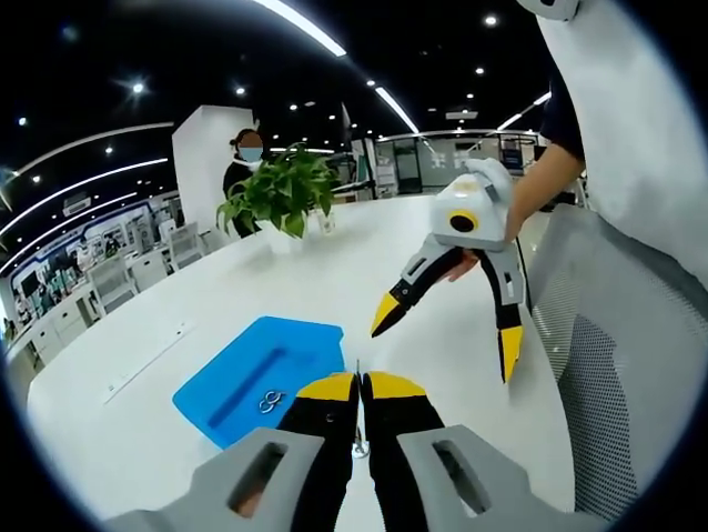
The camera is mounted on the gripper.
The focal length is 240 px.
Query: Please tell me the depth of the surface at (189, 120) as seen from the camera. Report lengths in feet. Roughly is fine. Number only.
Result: 8
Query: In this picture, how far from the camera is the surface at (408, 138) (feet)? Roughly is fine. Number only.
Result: 16
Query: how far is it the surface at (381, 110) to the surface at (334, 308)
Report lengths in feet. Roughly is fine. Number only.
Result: 18
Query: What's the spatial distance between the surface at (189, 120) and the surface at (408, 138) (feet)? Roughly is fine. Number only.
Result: 16
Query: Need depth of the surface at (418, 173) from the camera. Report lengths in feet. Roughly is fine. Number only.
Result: 17
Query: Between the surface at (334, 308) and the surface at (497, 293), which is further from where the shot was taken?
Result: surface at (334, 308)
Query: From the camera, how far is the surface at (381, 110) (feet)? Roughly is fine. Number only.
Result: 14
